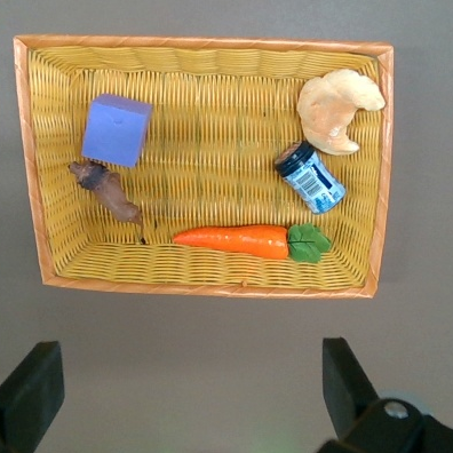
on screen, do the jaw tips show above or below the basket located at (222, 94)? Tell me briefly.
The jaw tips appear below the basket located at (222, 94) in the photo.
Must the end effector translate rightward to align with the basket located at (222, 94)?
yes
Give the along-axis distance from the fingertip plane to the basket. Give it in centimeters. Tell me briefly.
Around 37 centimetres forward.
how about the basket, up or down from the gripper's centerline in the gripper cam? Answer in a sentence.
Move the hand up.
